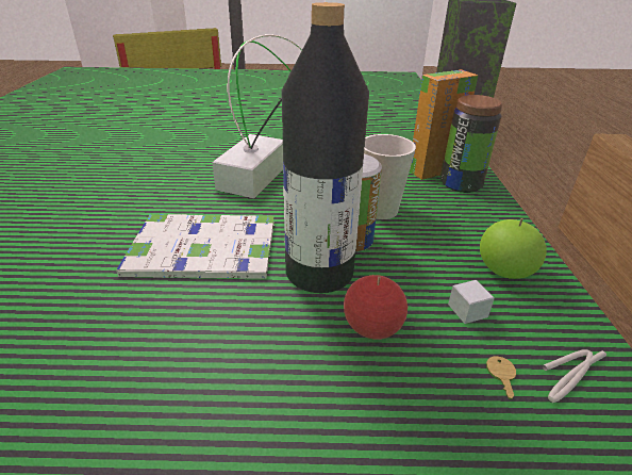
Could you tell me how far apart the bottle seen at (322, 156) and the point at (283, 72) really are? Report lengths in centimeters. Answer: 104.9 cm.
Taking depth into account, what's the distance between the block seen at (470, 301) and the book seen at (200, 247)? Report lengths in centimeters. Answer: 34.1 cm.
which one is more distant the block seen at (470, 301) or the point at (488, 98) Answer: The point at (488, 98).
How far back from the lens is the bottle seen at (322, 156)? Report lengths in centimeters. Answer: 40.9 cm.
Is the point at (381, 279) or the book seen at (200, 247) the nearer one? Answer: The point at (381, 279).
